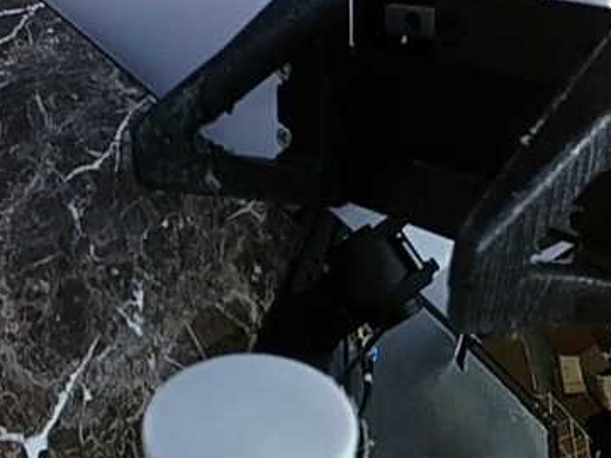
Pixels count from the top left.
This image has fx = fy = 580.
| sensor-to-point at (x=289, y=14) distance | 5.5 inches |
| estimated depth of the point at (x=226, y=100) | 5.1 inches |
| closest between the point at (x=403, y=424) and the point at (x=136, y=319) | The point at (x=136, y=319) |
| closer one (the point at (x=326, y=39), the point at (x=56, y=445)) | The point at (x=326, y=39) |
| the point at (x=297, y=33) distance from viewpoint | 5.6 inches |
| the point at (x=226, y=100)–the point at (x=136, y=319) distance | 13.6 inches |
